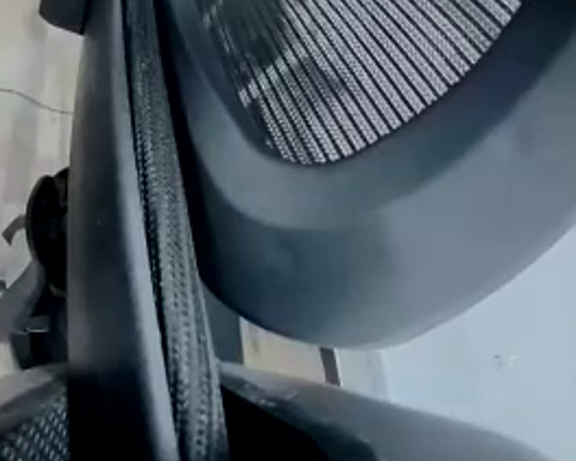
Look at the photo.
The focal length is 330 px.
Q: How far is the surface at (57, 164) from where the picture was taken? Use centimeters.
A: ~94.5 centimeters
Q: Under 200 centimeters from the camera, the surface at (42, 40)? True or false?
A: true
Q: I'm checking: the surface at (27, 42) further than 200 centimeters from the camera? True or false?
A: false
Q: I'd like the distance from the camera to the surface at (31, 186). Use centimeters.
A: ~84.0 centimeters
